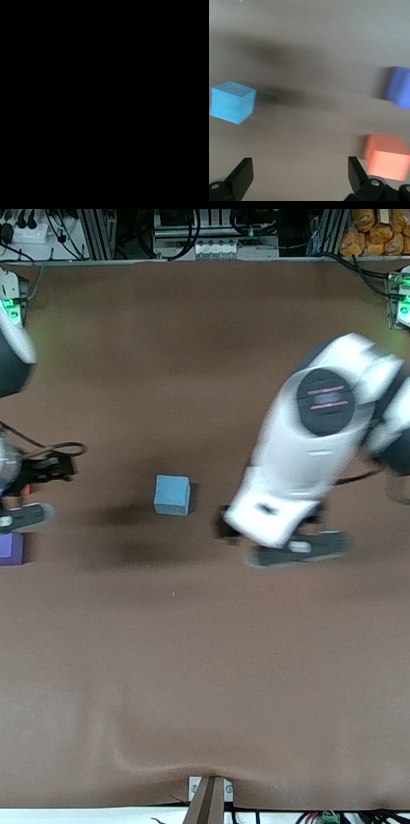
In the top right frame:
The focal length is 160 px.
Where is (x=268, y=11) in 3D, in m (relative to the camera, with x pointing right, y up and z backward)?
(-0.076, 0.163, -0.296)

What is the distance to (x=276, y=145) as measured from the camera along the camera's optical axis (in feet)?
1.308

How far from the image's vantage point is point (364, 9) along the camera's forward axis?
0.273m

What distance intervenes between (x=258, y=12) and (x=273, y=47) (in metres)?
0.065

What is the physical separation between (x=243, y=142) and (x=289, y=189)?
0.594 ft

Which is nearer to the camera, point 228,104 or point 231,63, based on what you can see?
point 228,104

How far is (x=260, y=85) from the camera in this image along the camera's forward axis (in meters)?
0.349

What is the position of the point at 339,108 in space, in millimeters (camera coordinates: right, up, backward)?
(63, -17, -341)

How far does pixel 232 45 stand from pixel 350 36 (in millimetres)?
231

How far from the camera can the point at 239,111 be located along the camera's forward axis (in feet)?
0.994

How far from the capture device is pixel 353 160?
13.8 cm

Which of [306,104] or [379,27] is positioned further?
[306,104]

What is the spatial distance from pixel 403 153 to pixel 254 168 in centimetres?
36.1

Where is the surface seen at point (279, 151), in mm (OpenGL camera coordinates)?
(-76, -128, -404)

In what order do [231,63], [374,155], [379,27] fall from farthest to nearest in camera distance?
[231,63] > [374,155] > [379,27]

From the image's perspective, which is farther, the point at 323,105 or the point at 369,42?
the point at 323,105

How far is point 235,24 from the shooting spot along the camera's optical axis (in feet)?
1.023

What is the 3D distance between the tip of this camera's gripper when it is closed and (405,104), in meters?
0.192

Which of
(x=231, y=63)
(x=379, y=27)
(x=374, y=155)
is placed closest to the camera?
(x=379, y=27)

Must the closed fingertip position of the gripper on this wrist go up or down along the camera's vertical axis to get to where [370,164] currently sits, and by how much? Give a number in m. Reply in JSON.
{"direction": "down", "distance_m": 0.063}

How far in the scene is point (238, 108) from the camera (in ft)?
0.984

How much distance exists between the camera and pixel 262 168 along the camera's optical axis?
43.1 cm

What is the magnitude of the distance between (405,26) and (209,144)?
1.694ft

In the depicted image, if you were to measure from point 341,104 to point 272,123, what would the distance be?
16.4cm

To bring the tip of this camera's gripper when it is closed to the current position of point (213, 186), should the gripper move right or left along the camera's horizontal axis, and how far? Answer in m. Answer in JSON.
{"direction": "left", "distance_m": 0.052}

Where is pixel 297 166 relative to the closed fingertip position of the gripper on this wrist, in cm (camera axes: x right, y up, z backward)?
(-2.1, -10.8, -24.8)

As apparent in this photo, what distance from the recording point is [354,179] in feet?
0.412
